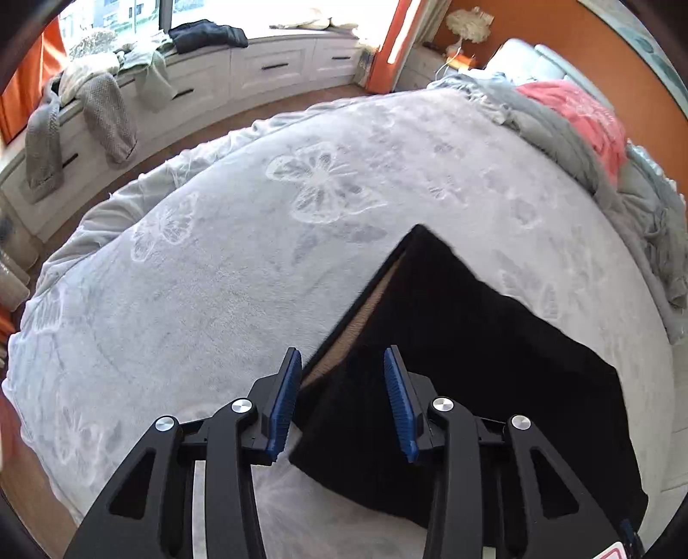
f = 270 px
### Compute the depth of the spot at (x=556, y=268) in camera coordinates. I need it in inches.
12 in, roughly.

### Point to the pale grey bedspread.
(x=224, y=275)

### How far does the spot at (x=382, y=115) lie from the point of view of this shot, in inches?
Around 13 in.

